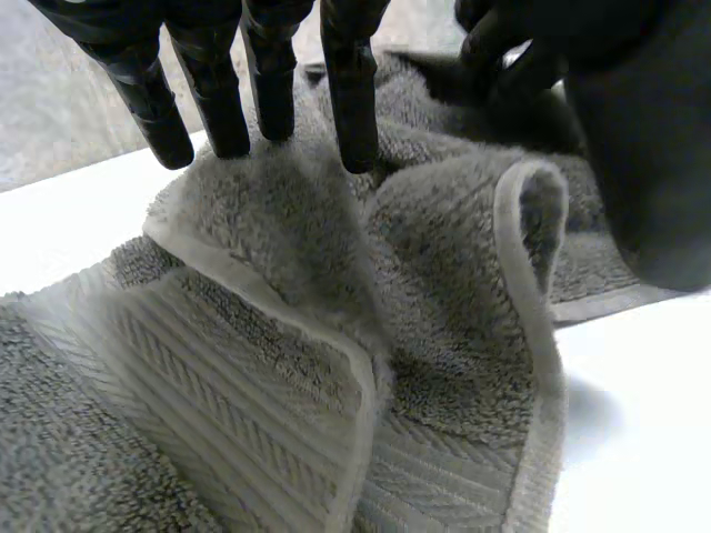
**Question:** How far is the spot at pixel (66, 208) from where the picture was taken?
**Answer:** About 44.8 centimeters from the camera.

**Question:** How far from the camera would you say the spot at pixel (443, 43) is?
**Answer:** Maybe 93.7 centimeters.

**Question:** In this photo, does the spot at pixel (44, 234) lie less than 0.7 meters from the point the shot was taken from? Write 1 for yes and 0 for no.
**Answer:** 1

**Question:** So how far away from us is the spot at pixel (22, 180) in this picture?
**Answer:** The camera is 55.2 centimeters from the spot at pixel (22, 180).

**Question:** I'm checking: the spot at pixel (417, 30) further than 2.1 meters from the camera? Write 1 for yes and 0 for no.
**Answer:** 0

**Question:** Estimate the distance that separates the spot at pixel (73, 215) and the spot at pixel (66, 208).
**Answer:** I get 3.5 centimeters.

